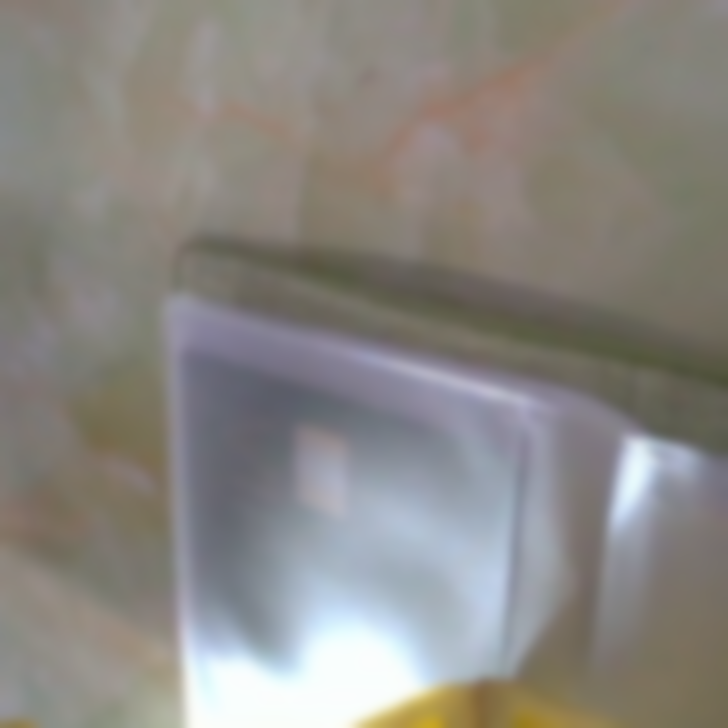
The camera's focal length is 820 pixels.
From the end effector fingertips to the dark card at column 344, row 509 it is 1.3 inches.
